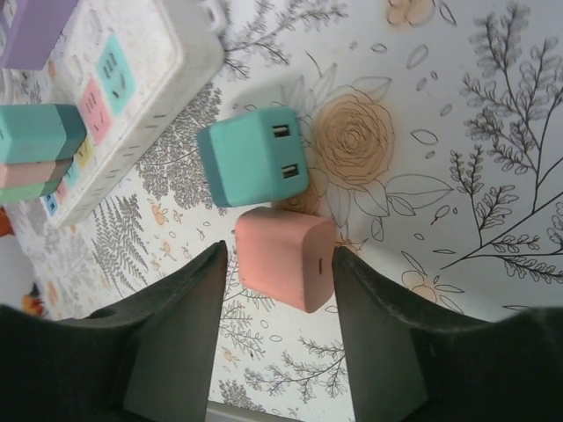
[request] how wide would u say the teal plug located at (251, 151) is
A: 0.049 m B: 0.030 m
[reply] A
[request] I'm wondering how far the purple socket strip located at (32, 24) is from the pink plug located at (284, 246).
A: 1.002 m B: 0.152 m C: 0.285 m D: 0.534 m
[reply] C
[request] Estimate how far from the lens the purple socket strip is.
A: 0.066 m B: 0.133 m C: 0.271 m D: 0.032 m
[reply] C
